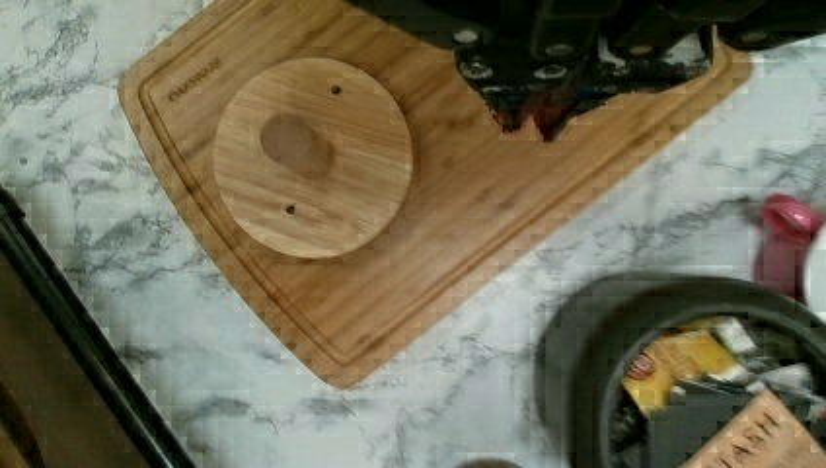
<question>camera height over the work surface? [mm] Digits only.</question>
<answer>465</answer>
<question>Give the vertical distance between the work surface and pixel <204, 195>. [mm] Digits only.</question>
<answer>19</answer>
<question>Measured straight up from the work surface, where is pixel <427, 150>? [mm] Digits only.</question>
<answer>21</answer>
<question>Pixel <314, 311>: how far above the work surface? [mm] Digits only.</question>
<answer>19</answer>
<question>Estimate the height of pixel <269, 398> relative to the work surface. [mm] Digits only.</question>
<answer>0</answer>
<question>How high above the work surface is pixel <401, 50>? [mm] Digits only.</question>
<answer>22</answer>
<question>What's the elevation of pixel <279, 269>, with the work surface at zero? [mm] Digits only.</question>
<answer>19</answer>
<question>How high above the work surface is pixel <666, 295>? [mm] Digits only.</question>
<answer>135</answer>
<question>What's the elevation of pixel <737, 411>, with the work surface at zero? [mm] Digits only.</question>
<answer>127</answer>
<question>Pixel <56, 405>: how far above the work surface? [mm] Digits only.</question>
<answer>50</answer>
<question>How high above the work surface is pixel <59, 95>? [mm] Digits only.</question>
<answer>0</answer>
